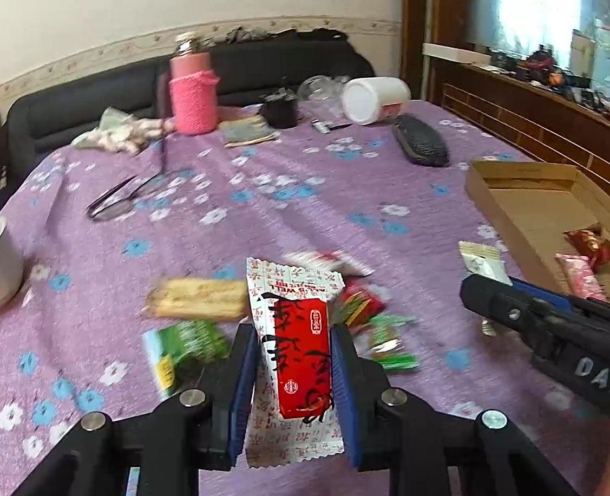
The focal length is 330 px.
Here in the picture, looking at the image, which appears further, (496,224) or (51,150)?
(51,150)

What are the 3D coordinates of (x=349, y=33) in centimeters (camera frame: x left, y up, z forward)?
(-25.9, 120.3, 158.1)

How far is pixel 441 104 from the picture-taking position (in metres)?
1.344

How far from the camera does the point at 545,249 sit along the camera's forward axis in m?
0.285

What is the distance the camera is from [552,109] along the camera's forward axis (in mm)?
778

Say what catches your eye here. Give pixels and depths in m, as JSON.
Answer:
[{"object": "black case", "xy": [420, 145], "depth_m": 0.425}, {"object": "pink flask", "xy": [193, 96], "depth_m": 0.508}, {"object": "purple flowered table", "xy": [241, 206], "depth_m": 0.346}, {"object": "white jar", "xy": [375, 98], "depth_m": 0.520}]

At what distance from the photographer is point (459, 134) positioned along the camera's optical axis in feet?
1.773

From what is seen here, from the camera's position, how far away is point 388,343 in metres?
0.196

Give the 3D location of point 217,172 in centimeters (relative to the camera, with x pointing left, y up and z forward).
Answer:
(11.3, 9.8, 41.5)

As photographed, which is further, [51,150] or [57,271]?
[51,150]

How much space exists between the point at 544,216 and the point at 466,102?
108.0 centimetres

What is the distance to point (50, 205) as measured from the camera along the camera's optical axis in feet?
1.149

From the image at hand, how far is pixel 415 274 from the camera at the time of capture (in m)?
0.267

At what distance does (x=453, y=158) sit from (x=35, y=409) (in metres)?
0.568

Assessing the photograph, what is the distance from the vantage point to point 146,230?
1.048ft

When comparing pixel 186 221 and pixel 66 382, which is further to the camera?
pixel 186 221

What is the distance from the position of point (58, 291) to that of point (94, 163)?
0.332 meters

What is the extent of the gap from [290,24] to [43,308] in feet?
5.761
